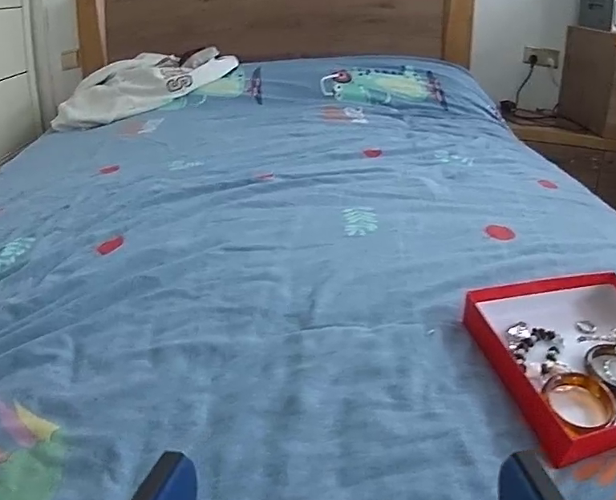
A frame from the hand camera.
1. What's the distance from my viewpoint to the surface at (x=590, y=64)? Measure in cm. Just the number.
166.5
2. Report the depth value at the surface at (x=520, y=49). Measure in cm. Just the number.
185.4
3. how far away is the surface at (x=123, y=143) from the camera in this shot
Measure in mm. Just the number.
1162
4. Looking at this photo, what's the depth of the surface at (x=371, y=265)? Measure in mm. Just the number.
585
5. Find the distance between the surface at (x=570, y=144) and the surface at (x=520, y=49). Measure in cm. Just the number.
51.7
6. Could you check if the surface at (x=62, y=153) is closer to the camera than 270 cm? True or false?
true
